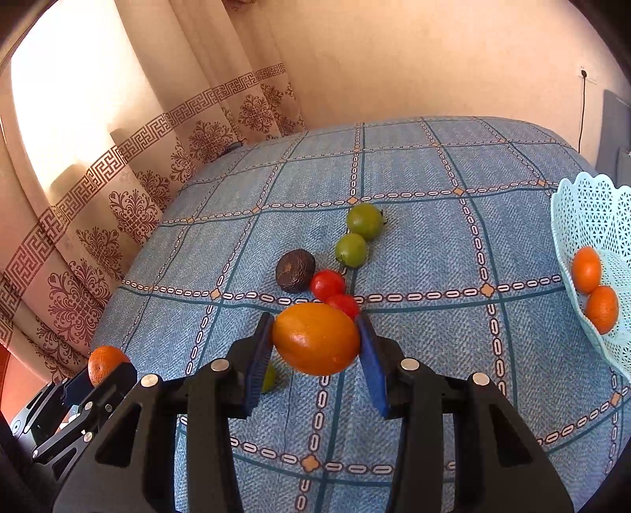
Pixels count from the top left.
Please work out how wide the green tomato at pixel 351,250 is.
2.8 centimetres
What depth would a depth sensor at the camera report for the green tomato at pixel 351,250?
20.2 centimetres
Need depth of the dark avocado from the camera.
20.1 centimetres
